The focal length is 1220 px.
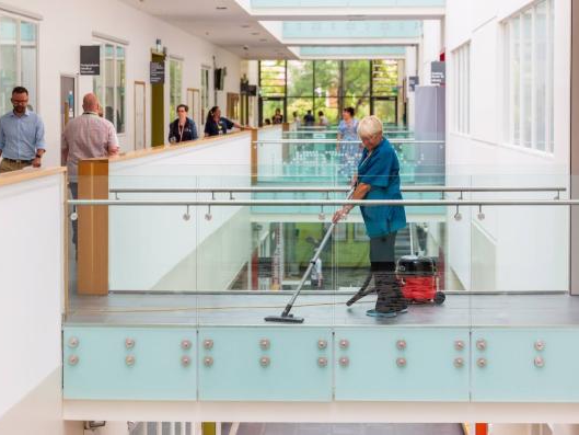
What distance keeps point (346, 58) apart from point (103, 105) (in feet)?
122

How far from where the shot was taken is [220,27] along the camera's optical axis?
3344 cm

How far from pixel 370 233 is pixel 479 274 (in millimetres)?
886

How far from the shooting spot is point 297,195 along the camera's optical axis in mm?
9831

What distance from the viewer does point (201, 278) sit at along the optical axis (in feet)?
30.4

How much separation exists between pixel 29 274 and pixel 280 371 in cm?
215

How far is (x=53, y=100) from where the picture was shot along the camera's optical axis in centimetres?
1883

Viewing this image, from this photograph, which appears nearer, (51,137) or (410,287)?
(410,287)

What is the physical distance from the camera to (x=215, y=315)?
366 inches

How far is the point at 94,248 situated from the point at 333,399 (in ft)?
7.05

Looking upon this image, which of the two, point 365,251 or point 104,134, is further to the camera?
point 104,134

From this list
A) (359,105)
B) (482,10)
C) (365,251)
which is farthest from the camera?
(359,105)

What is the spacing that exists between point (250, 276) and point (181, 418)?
1229 mm

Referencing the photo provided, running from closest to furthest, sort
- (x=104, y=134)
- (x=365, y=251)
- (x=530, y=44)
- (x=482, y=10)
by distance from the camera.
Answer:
(x=365, y=251), (x=104, y=134), (x=530, y=44), (x=482, y=10)

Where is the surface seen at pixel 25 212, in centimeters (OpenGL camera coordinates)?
(-177, 4, -816)

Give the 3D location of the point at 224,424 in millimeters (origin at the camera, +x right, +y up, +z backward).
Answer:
(-1694, -5428, -32036)

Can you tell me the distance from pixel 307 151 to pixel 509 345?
14.4 metres

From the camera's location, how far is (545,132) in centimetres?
1432

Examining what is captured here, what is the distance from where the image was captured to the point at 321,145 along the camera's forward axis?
2314 cm

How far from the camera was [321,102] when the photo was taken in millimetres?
70985

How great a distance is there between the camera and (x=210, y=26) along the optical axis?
32841 millimetres

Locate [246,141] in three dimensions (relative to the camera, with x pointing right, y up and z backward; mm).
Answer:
(-844, 1493, -24145)
